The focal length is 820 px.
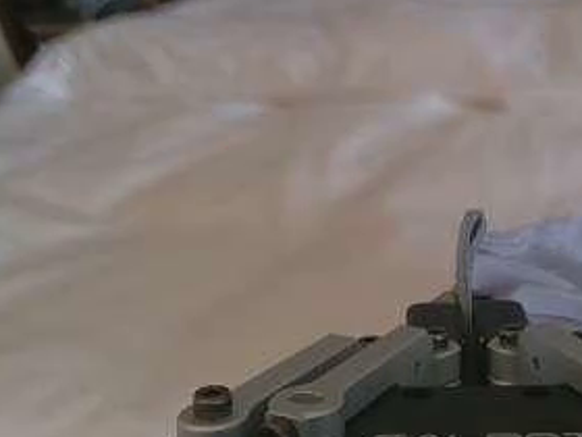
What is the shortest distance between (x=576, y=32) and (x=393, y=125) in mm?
214

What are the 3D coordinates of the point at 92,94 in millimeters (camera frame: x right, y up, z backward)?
(-322, 207, -1397)

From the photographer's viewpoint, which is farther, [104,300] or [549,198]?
[104,300]

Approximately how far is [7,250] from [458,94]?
1.591ft

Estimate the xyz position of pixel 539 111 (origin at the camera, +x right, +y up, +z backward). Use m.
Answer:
(0.239, 0.102, -0.762)

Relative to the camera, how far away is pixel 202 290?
678 mm

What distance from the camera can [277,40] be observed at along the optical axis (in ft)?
3.619

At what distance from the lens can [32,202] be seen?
0.983 m

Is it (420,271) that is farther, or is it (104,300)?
(104,300)

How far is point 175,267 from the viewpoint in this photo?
72.8cm

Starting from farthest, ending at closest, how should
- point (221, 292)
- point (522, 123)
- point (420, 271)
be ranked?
point (522, 123), point (221, 292), point (420, 271)

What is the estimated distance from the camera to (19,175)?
108.8 cm

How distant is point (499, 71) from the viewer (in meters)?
0.826

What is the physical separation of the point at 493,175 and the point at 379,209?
10.1cm

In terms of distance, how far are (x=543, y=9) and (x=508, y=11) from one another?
0.156 ft

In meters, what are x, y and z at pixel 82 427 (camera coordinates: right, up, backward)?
(-0.131, -0.132, -0.568)

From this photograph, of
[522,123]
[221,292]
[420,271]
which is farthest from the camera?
[522,123]

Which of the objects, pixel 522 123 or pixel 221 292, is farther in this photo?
pixel 522 123

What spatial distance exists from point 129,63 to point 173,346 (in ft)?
2.655

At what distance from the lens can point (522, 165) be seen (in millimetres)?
679

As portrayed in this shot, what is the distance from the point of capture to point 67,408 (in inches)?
23.30

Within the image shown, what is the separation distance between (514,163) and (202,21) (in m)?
0.734

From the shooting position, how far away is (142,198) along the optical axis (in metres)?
0.900
